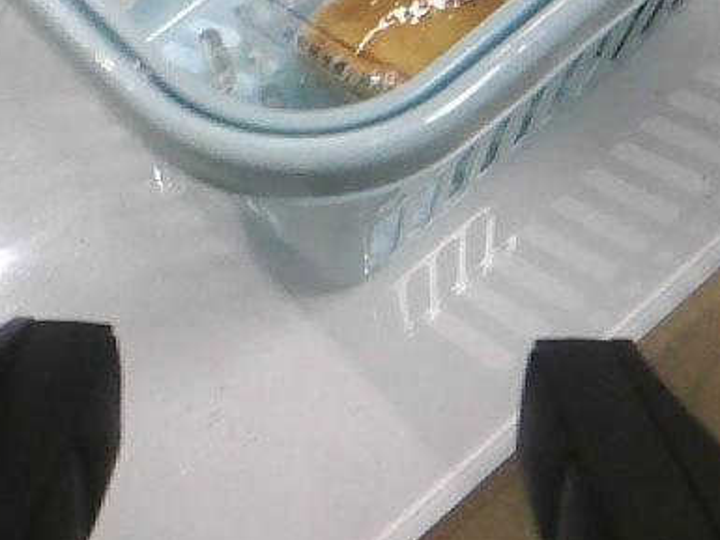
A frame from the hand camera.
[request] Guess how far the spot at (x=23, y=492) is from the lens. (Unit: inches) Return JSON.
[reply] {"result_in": 3.3}
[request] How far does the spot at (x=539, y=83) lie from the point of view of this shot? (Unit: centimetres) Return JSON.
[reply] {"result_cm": 22.6}
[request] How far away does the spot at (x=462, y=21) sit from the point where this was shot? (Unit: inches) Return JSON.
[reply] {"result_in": 14.3}
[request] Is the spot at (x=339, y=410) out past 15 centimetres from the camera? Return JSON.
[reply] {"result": true}
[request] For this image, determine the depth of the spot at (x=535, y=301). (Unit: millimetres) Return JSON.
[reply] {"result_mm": 380}
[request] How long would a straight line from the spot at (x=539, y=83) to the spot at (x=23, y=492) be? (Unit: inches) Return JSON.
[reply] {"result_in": 6.8}
